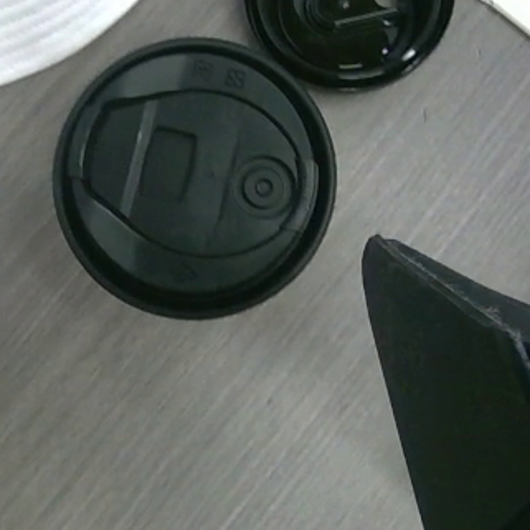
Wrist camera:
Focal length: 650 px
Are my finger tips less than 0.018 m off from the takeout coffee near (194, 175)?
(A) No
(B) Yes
A

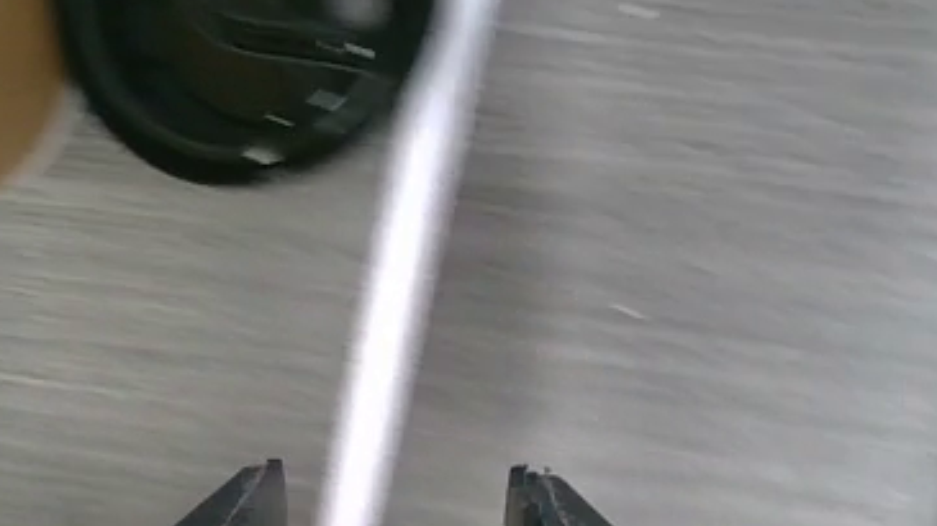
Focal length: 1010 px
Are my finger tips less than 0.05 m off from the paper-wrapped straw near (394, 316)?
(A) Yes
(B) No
B

